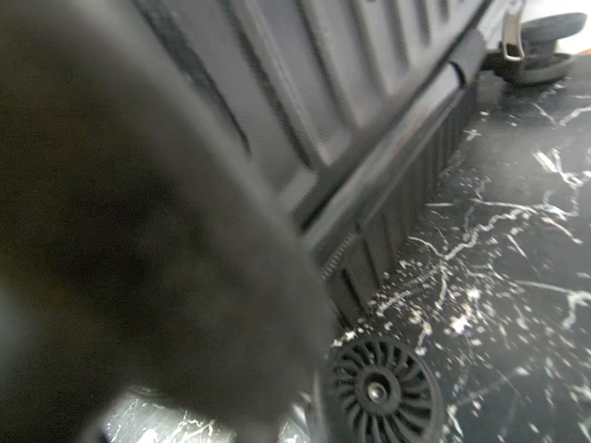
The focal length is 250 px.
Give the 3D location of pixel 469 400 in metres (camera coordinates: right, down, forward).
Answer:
(0.089, 0.086, 0.126)

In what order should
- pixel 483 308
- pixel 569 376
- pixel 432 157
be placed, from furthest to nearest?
pixel 432 157
pixel 483 308
pixel 569 376

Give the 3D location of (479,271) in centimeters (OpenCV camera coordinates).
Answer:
(12.1, 3.1, 16.2)

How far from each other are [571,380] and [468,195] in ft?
0.40

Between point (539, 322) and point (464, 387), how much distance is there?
2.08 inches

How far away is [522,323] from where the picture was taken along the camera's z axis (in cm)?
13.7

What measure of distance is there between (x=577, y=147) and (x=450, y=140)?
0.275 feet

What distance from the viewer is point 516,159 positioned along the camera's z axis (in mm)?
202

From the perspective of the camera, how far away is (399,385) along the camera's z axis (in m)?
0.14

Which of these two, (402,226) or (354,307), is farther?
(402,226)

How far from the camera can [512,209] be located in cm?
17.9

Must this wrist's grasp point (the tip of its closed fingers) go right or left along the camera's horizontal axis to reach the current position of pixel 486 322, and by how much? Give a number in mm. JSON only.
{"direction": "right", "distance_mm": 111}

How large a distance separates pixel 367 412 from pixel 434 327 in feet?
0.34

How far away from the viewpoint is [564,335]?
0.13 metres

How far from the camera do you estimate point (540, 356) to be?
0.13 m

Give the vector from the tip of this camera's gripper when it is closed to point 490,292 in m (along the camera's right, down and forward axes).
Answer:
(0.120, -0.011, 0.058)

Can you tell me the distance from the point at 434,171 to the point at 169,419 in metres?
0.28

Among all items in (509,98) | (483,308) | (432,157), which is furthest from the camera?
(509,98)

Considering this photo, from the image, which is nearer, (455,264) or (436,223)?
(455,264)

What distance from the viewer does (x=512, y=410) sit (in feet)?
0.39

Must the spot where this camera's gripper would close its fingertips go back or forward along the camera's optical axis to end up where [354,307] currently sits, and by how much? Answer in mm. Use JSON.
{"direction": "forward", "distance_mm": 70}

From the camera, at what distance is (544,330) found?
0.430 ft

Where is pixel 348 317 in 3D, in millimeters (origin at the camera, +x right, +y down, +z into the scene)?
(35, 60, 165)

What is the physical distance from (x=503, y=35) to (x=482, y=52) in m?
0.05

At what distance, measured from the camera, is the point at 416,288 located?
17.2cm

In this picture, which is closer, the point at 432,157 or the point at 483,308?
the point at 483,308

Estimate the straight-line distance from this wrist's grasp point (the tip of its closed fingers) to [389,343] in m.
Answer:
0.08
